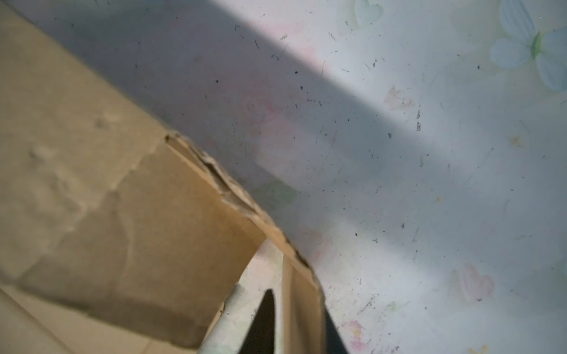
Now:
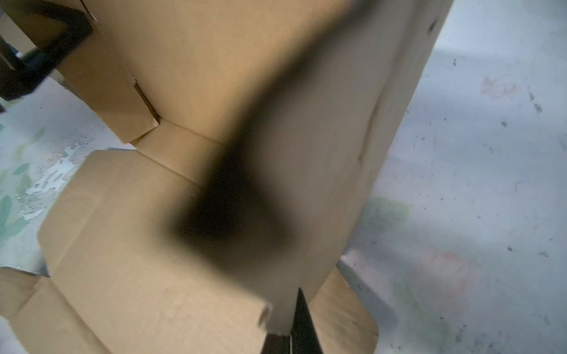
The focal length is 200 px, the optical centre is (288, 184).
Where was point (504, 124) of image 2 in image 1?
[388, 135]
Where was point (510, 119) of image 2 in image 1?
[394, 131]
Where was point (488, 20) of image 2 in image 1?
[416, 23]
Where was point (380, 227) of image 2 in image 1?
[270, 207]
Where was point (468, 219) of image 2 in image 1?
[336, 209]
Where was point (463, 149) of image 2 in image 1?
[351, 151]
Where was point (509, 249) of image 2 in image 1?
[356, 234]
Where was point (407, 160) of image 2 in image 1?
[306, 152]
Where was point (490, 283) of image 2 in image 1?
[335, 256]
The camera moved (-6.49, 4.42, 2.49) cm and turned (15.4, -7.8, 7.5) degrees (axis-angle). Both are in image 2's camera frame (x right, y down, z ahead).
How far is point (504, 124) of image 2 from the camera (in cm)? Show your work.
In image 1: (388, 135)
Lens distortion: small
Without the rotation = (388, 135) rotated by (-15.4, 7.8, -7.5) degrees = (416, 173)
Shift in x = 416 - 504 = -88 px
Pixels from centre = 416 - 288 = 128 px
Depth = (focal length × move right - pixels from centre × move ahead) / shift = (200 × (-6.49) - 128 × 2.49) / (-88) = (-1298 - 318.72) / (-88) = -1616.72 / (-88) = 18.4 cm
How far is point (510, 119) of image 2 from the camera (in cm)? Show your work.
In image 1: (394, 131)
Lens distortion: small
Without the rotation = (394, 131) rotated by (-15.4, 7.8, -7.5) degrees = (421, 168)
Shift in x = 421 - 510 = -89 px
Pixels from centre = 421 - 288 = 133 px
Depth = (focal length × move right - pixels from centre × move ahead) / shift = (200 × (-6.49) - 133 × 2.49) / (-89) = (-1298 - 331.17) / (-89) = -1629.17 / (-89) = 18.3 cm
